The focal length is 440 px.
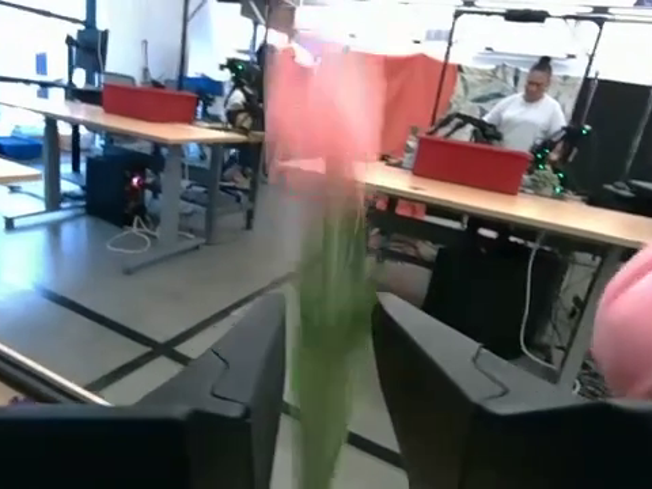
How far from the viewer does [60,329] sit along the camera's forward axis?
1894mm

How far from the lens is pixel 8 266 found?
2345mm

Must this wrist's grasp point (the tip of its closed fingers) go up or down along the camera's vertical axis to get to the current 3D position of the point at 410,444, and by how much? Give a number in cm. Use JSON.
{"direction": "down", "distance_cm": 2.0}

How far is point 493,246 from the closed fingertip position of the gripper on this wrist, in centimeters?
220.2

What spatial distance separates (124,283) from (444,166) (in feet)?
5.977

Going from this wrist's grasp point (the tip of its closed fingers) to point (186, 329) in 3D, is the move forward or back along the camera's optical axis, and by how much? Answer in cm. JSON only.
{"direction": "forward", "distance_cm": 196.8}

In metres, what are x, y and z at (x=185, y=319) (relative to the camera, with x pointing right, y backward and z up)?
(-0.699, -2.155, -0.374)

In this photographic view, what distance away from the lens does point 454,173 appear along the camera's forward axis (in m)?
2.223

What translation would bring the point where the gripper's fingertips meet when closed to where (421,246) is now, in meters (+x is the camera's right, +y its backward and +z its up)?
(0.584, -2.670, 0.006)

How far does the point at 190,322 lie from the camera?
7.007ft

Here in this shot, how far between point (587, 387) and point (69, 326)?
95.58 inches

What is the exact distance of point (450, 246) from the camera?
85.04 inches

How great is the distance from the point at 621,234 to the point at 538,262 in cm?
48.9

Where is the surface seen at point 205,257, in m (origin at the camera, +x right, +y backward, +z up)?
(-0.802, -2.903, -0.085)

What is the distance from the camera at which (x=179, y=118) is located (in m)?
2.831

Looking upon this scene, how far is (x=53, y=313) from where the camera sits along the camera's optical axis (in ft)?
6.595

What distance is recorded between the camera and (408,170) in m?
2.462

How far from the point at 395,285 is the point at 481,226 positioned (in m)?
0.815

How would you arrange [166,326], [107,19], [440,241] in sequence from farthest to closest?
[107,19] → [440,241] → [166,326]

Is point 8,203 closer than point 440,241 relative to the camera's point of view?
No

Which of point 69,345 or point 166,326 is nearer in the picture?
point 69,345

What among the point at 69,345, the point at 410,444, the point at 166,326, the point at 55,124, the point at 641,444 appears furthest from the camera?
the point at 55,124

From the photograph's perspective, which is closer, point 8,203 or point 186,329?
point 186,329

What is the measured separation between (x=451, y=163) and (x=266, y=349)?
227.3cm

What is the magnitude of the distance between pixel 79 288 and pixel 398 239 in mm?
1890

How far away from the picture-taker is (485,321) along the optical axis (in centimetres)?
216.1

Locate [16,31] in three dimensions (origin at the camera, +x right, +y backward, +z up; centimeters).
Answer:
(-297.9, -402.3, 205.1)
